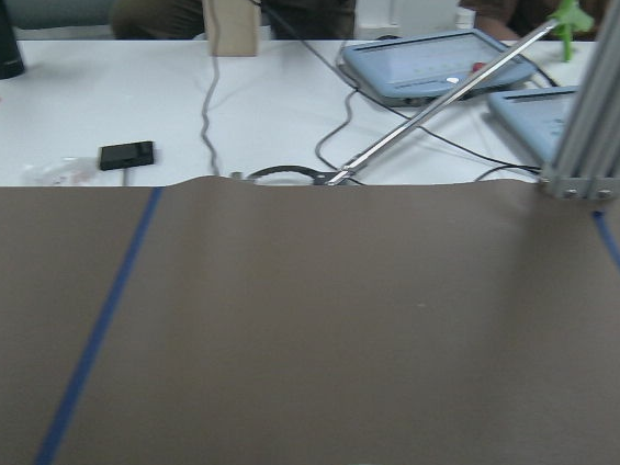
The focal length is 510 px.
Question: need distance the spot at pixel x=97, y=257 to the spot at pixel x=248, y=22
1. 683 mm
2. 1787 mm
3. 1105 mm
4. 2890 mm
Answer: 1.

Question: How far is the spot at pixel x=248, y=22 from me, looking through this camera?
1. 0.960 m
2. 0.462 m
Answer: 1.

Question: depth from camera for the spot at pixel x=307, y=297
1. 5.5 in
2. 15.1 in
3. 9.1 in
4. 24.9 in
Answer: 2.

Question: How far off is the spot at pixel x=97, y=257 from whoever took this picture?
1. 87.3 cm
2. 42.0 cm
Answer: 2.

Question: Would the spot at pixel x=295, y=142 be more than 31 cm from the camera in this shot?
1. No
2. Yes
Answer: 2.

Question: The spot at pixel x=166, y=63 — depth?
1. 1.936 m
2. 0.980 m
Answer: 2.

